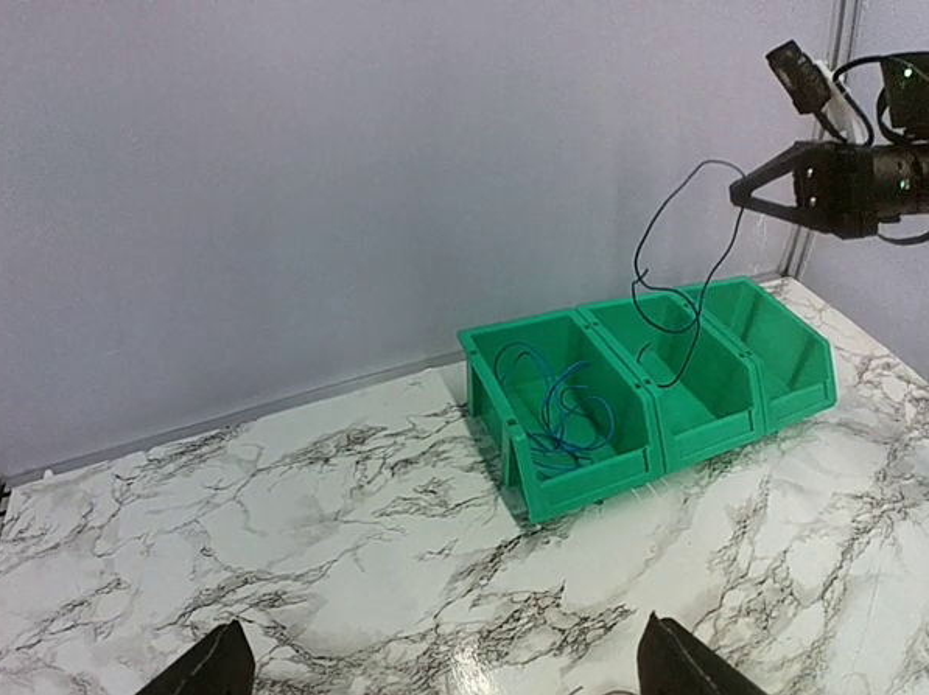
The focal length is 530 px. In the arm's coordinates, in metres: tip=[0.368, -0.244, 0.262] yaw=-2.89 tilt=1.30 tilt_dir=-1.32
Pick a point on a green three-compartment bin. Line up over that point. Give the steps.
Green three-compartment bin: pixel (758, 373)
Spot straight below the gripper: below the picture
Gap right in the picture ≈ 0.281 m
Gap up in the picture ≈ 0.285 m
Picture right, in the arm's axes = (cos(yaw), sin(yaw)) = (cos(-2.89), sin(-2.89)) = (-0.969, -0.249)
Picture up, in the arm's axes = (-sin(yaw), cos(yaw)) = (0.249, -0.969)
Move = gap right * picture right + gap up * picture up = 0.281 * (-0.969, -0.249) + 0.285 * (0.249, -0.969) = (-0.201, -0.346) m
Goal = tip + move = (0.368, -0.244) + (-0.201, -0.346) = (0.167, -0.590) m
Distance to move = sqrt((-0.201)^2 + (-0.346)^2) = 0.400 m
Lined up to begin with (within 0.02 m)? 0.400 >= 0.02, so no
